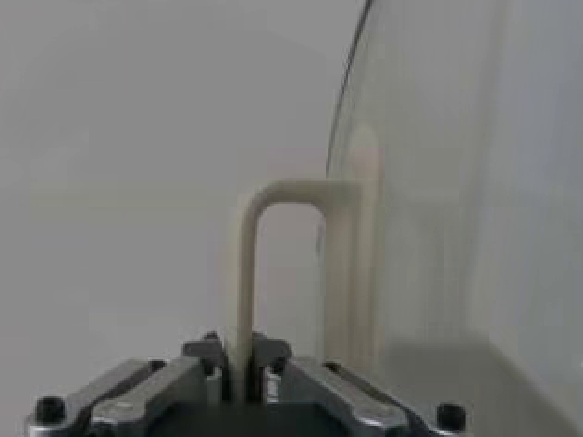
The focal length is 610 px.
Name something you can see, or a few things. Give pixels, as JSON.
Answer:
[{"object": "glass", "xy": [580, 184]}]

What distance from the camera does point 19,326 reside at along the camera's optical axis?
20.44 inches

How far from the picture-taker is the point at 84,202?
1.656 feet

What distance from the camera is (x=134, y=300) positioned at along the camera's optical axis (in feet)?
1.722

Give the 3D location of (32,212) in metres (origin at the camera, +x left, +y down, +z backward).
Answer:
(0.224, -0.005, -0.502)

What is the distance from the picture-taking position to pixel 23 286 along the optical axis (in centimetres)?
51.3

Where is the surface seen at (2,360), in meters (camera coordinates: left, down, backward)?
(0.260, 0.128, -0.523)

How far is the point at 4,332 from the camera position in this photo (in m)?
0.519

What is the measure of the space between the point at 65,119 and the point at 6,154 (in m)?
0.061

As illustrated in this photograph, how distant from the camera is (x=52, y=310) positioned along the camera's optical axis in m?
0.519

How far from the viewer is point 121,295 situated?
523mm

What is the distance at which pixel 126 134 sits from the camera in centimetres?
49.9
